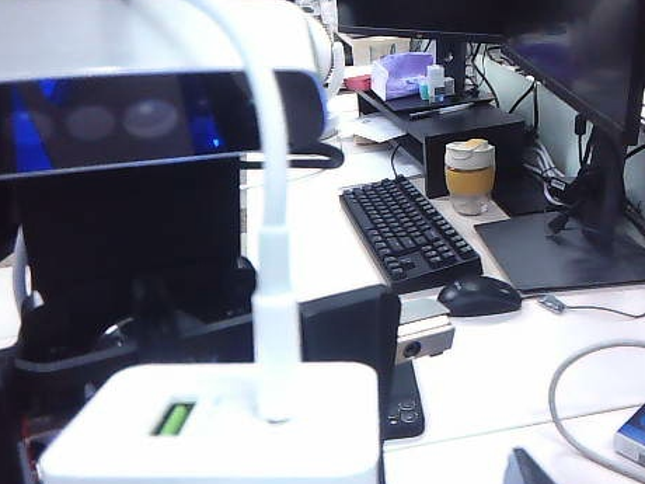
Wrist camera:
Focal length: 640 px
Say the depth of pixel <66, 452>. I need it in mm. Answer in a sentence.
Looking through the camera, pixel <66, 452> is about 87 mm away.

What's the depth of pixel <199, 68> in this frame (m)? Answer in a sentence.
The depth of pixel <199, 68> is 0.121 m.

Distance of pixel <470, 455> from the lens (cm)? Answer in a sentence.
In camera coordinates, pixel <470, 455> has a depth of 62.6 cm.

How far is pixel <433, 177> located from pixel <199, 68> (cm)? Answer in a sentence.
The estimated distance from pixel <199, 68> to pixel <433, 177> is 110.9 cm.

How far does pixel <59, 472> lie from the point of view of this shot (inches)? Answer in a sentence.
The range from the camera to pixel <59, 472> is 3.4 in.

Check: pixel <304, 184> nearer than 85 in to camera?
Yes

